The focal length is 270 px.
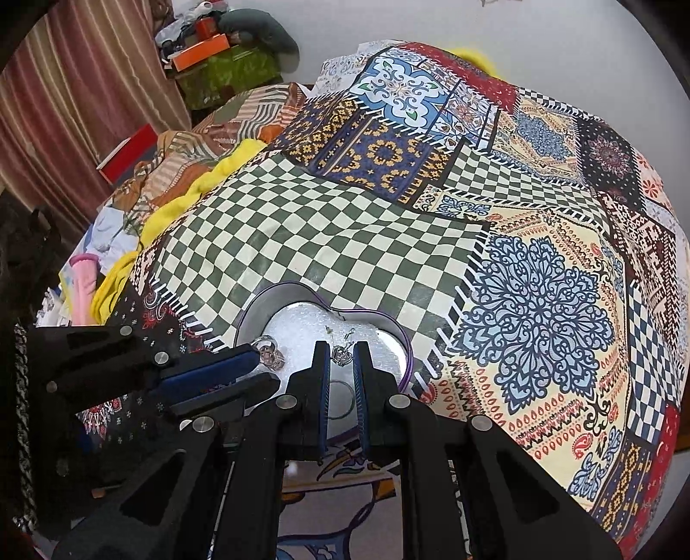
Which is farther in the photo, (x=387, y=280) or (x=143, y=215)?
(x=143, y=215)

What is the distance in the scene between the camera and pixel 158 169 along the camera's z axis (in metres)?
0.599

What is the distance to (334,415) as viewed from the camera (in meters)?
0.125

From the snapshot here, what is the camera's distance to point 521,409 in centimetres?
11.3

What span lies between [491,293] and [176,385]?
7.38 inches

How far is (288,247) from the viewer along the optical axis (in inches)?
8.06

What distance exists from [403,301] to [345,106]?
0.258m

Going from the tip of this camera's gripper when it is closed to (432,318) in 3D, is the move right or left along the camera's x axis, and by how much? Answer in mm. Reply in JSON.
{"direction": "right", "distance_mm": 59}

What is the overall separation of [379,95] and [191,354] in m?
0.363

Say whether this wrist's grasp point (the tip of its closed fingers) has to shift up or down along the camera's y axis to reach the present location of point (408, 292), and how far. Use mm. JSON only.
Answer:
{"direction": "up", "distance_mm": 32}

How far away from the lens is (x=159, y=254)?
235mm

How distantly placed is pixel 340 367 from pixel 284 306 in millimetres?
52

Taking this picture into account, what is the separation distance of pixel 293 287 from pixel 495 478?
0.142 m

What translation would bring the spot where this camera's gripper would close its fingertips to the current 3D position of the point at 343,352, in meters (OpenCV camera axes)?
(0.003, 0.001, 0.015)

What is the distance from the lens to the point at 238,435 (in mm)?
67

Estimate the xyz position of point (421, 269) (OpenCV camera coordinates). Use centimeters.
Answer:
(5.8, -1.1, 17.3)

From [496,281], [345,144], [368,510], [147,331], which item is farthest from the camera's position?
[345,144]

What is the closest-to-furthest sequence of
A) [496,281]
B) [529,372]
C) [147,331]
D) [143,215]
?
[529,372] < [496,281] < [147,331] < [143,215]

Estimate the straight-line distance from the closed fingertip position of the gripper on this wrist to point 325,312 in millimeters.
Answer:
38

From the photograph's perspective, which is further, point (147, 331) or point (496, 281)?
point (147, 331)

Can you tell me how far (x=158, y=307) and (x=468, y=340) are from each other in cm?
25.2

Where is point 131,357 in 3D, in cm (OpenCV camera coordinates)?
(-9.2, 3.3, 9.1)

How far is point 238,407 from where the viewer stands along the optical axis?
0.100 metres

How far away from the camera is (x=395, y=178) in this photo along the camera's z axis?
26.5 centimetres

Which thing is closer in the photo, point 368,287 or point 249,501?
point 249,501

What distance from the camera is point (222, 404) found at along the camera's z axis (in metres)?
0.096

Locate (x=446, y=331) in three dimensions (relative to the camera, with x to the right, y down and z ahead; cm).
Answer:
(6.8, 2.8, 15.3)
